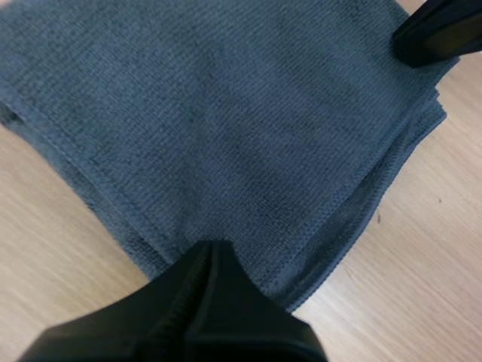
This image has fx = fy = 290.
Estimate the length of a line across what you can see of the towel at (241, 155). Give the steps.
True span ≈ 18.4 cm
Opposite edges: (42, 155), (409, 155)
Apparent span = 409 - 42 = 367 px
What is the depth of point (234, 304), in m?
0.067
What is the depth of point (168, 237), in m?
0.117
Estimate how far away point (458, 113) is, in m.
0.197
